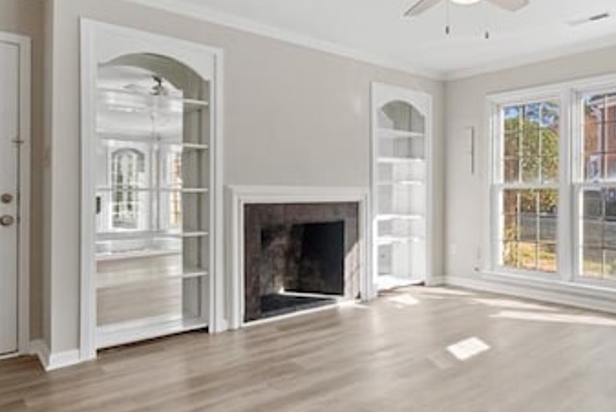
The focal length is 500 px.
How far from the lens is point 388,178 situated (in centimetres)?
595

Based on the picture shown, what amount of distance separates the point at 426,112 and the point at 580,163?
180cm

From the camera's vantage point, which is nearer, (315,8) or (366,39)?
(315,8)

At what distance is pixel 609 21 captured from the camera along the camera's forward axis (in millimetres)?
3876

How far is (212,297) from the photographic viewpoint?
4.17 metres

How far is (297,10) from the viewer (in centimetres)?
397

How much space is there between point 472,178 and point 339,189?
5.78ft

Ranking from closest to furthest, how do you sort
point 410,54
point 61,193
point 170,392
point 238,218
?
point 170,392, point 61,193, point 238,218, point 410,54

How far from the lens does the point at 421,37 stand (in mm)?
4496

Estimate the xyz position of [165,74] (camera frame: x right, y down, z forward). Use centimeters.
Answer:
(-118, -113, 445)

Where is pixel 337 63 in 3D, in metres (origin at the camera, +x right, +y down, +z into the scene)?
(0.31, -1.41, 4.90)

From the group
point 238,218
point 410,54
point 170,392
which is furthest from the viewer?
point 410,54

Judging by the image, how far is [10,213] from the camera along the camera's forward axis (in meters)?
3.67

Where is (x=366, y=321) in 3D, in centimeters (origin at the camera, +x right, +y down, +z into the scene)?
(53, 99, 435)

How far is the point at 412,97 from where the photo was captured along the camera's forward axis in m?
5.55

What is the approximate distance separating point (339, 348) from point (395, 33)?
9.05 feet

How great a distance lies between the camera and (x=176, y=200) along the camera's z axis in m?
5.76

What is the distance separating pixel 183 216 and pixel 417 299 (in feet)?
8.03

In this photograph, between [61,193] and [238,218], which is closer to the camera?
[61,193]

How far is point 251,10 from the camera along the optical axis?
403cm

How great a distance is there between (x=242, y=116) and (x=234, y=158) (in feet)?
1.19

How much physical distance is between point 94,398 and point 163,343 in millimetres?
981

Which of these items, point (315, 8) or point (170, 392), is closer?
point (170, 392)
